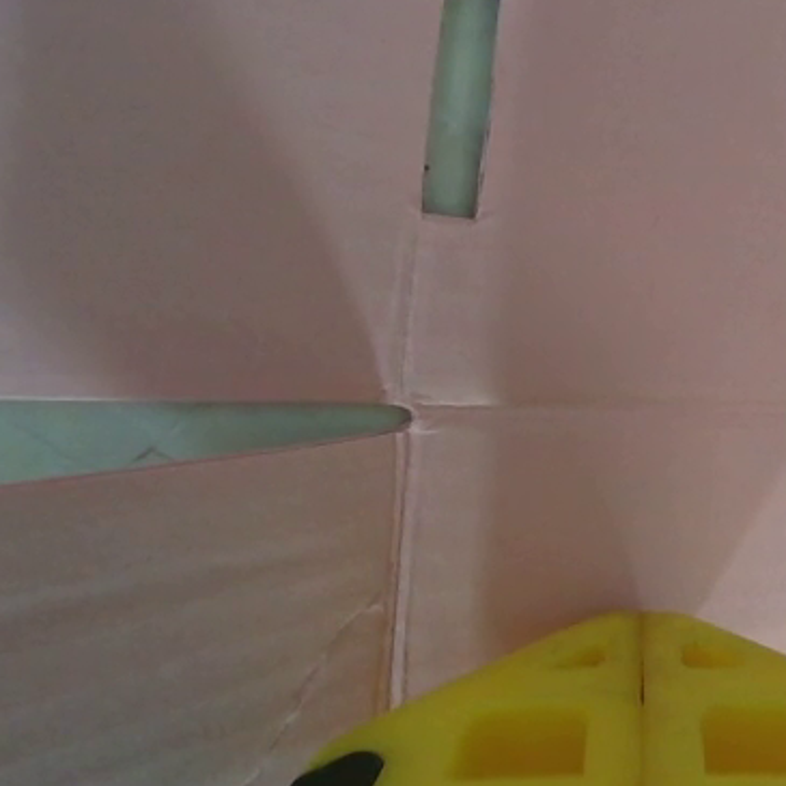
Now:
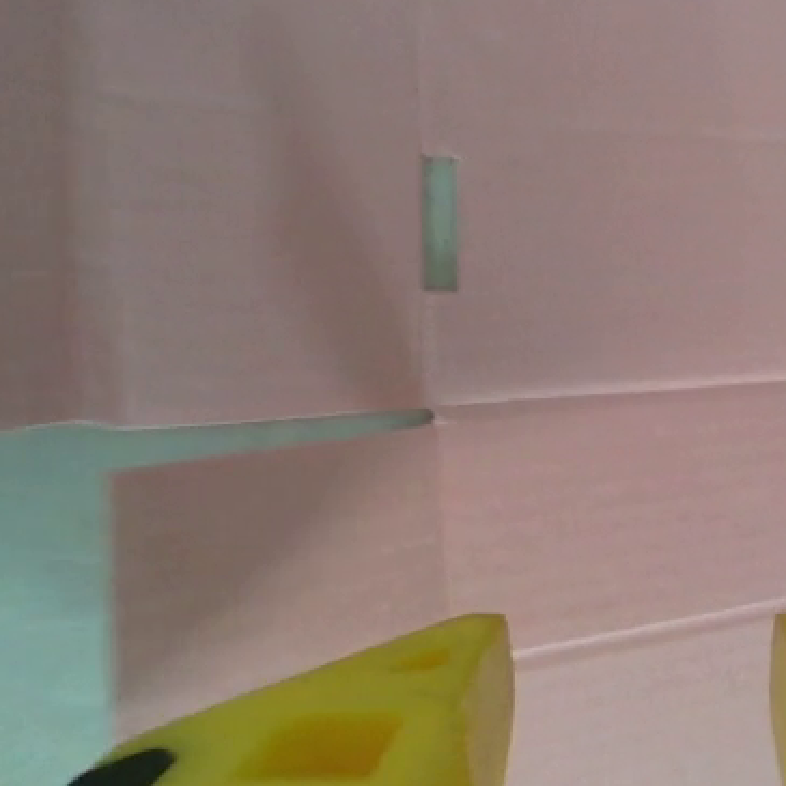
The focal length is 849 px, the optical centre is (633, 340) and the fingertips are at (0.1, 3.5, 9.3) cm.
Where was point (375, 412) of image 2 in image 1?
[326, 402]
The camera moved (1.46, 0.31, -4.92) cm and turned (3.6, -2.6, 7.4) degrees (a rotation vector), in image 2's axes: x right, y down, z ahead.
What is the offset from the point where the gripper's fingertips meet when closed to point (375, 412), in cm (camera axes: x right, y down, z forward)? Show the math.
In image 1: (326, 402)
Lens distortion: small
With the camera's turn undone = (326, 402) rotated by (-3.6, 2.6, -7.4) degrees = (380, 491)
Shift in y = 491 - 412 = 79 px
Pixels from centre = 491 - 340 = 151 px
Depth = (focal length * move down - pixels from centre * move ahead) / shift = (849 * 0.31 - 151 * (-4.92)) / 79 = (263.19 - (-742.92)) / 79 = 1006.11 / 79 = 12.7 cm
Right of the camera = (x - centre x) * depth / focal length = (375 - 633) * 12.7 / 849 = -3.9 cm
Down from the camera = (y - centre y) * depth / focal length = (412 - 340) * 12.7 / 849 = 1.1 cm
Offset = (right, down, depth) - fingertips = (-3.9, 1.1, 12.7) - (0.1, 3.5, 9.3) = (-4.0, -2.4, 3.4) cm
If I closed now, would that point be between the fingertips? no
